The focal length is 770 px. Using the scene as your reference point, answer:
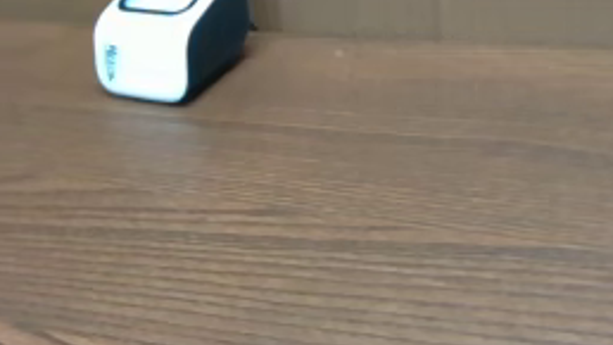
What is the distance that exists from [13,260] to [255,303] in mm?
150

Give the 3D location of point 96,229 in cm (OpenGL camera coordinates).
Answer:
(-12.4, -3.2, -46.4)

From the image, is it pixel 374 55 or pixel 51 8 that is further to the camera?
pixel 51 8

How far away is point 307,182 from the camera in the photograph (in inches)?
18.92

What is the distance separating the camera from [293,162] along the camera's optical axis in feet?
1.646

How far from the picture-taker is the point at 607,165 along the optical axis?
459 millimetres

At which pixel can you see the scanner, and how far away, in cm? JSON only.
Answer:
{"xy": [174, 24], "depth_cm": 56.8}

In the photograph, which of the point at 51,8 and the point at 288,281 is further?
the point at 51,8

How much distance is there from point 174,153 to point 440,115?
7.25 inches

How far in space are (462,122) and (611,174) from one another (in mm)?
108

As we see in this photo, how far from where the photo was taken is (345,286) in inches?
15.59

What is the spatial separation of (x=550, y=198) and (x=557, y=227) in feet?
0.085

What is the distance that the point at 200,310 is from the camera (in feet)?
1.290

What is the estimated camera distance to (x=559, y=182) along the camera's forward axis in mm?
451

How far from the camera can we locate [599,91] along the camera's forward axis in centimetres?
53.7

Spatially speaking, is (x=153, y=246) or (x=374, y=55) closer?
(x=153, y=246)

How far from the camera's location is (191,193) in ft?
1.591

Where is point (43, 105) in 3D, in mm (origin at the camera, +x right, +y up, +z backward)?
(-211, 55, -621)
